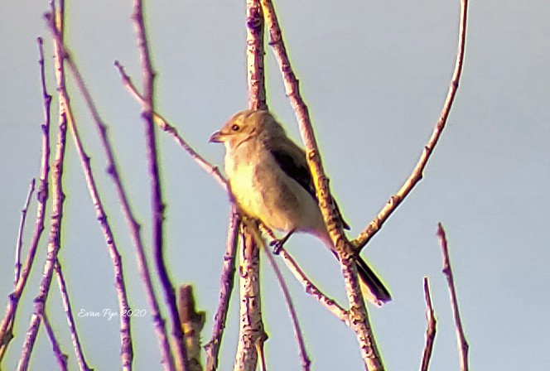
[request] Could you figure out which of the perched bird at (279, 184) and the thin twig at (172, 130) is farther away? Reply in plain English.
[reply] That's the perched bird.
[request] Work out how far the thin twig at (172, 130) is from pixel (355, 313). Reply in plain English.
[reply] 0.21 metres or so.
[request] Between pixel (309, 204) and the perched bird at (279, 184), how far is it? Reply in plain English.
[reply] roughly 0.04 metres
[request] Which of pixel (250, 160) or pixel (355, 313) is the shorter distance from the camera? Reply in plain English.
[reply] Should be pixel (355, 313).
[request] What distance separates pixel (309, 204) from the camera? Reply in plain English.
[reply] Pixel (309, 204) sits about 1.23 metres away.
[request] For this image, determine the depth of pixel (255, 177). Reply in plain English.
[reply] Estimated at 1.20 metres.
